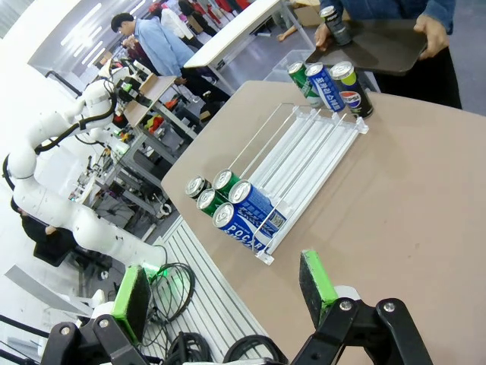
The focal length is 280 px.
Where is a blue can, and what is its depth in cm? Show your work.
Location: (252, 204)
Opposite edges: (247, 218), (265, 196)
Size in pixels = √((265 − 247)² + (218 − 196)²) = 28 px
Physical size ≈ 5.6 cm
Distance = focal length × physical size / size in pixels = 280 × 5.6 / 28 = 56.0 cm
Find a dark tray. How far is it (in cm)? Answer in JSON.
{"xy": [385, 46], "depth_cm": 61.6}
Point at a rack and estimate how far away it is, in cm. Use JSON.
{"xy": [292, 163], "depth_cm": 67.4}
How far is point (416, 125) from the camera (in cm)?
49.9
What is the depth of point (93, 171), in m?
2.61
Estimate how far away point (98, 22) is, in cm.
402.1
